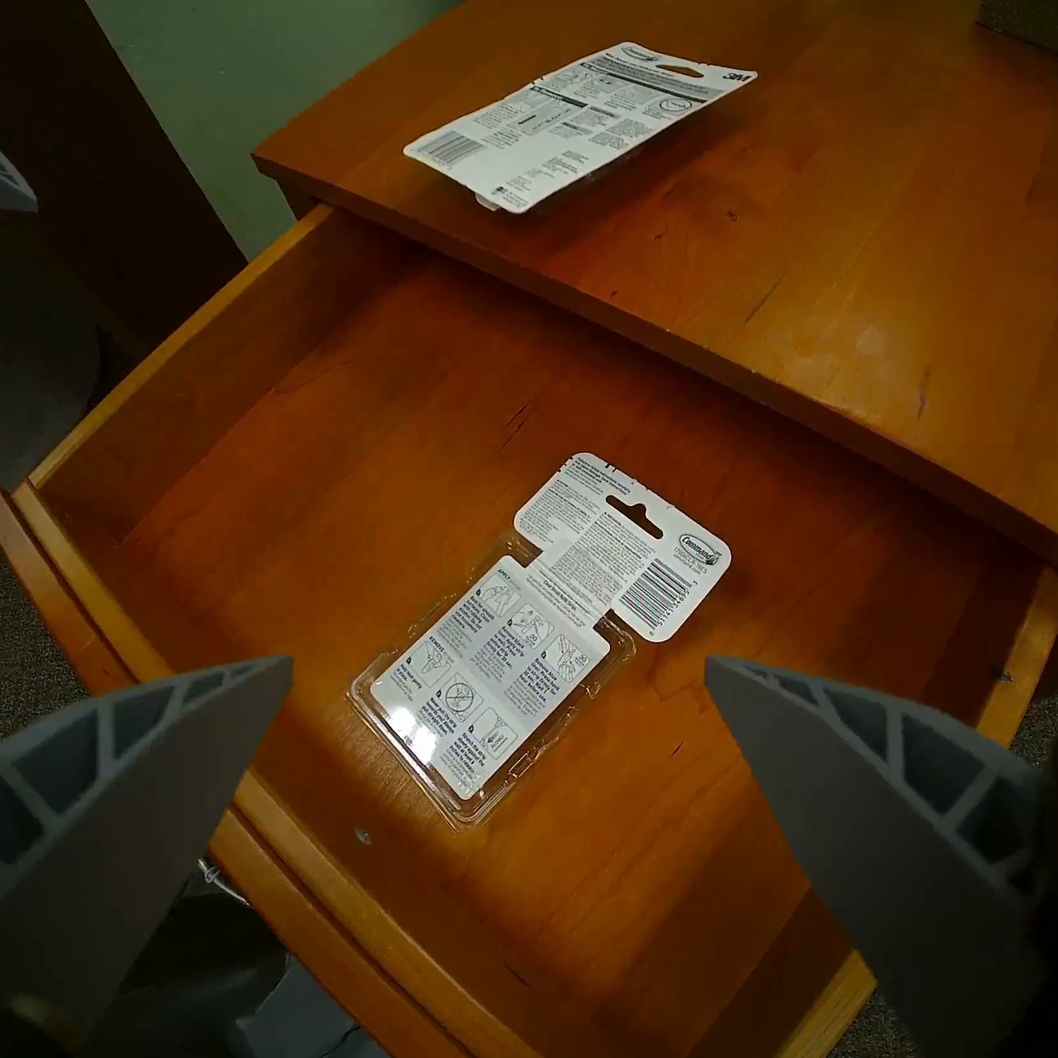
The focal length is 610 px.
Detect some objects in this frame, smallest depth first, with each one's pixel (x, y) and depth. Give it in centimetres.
- white blister package: [515, 152]; 28.9 cm
- white blister package: [597, 564]; 29.2 cm

